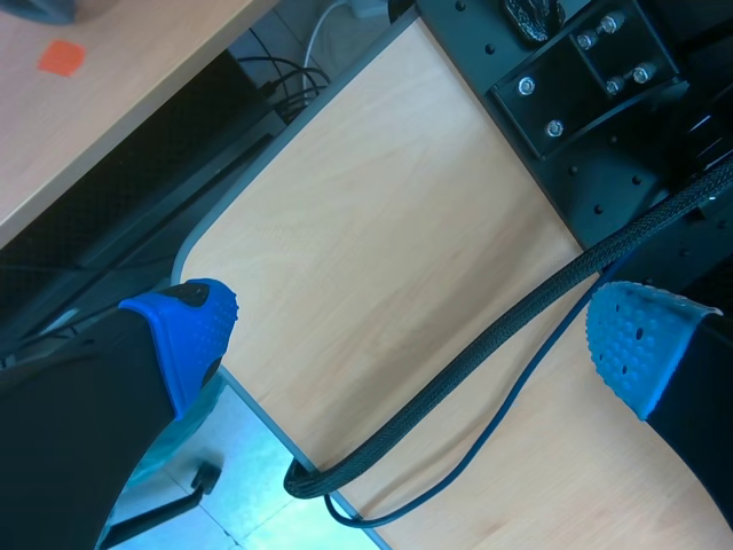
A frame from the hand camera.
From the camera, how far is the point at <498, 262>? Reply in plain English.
Its depth is about 30.1 cm.
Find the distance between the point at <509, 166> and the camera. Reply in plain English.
Approximately 29.0 cm.
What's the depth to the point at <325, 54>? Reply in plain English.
Close to 93.6 cm.
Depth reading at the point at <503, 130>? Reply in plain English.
Maybe 28.3 cm.
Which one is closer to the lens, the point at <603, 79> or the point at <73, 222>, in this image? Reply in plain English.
Pretty sure it's the point at <603, 79>.
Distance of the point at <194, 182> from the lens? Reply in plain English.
Approximately 47.3 cm.
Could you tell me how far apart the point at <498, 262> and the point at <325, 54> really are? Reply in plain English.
80.8 cm or so.
